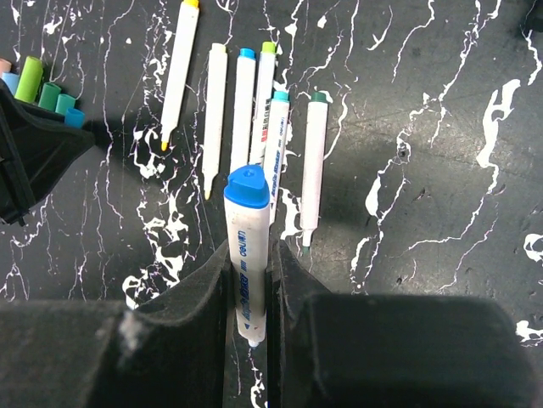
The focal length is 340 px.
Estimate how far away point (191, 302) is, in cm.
7.7
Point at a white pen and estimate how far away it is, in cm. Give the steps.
Location: (217, 67)
Edge pixels: (209, 197), (219, 43)
Span in the image = √((219 − 209)² + (197 − 43)²) = 154 px
Actual span ≈ 11.2 cm
Distance = focal length × actual span ÷ span in the image = 340 × 11.2 ÷ 154 = 24.7 cm
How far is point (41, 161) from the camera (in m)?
0.235
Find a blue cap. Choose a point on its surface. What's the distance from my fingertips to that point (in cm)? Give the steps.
Where the fingertips would meet: pixel (253, 244), depth ≈ 14.9 cm
Blue cap: pixel (248, 190), depth ≈ 8.9 cm
Forward = object depth − fingertip depth = 8.9 − 14.9 = -6.0 cm
Right of the fingertips ≈ 0.2 cm
Down from the fingertips ≈ -2.1 cm
Total distance = √(forward² + right² + down²) = √((-6.0)² + 0.2² + (-2.1)²) = 6.4 cm
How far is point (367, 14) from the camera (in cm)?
21.0
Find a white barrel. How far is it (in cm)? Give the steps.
Location: (317, 108)
Edge pixels: (306, 247), (319, 92)
Span in the image = √((319 − 306)² + (247 − 92)²) = 156 px
Actual span ≈ 10.7 cm
Distance = focal length × actual span ÷ span in the image = 340 × 10.7 ÷ 156 = 23.3 cm
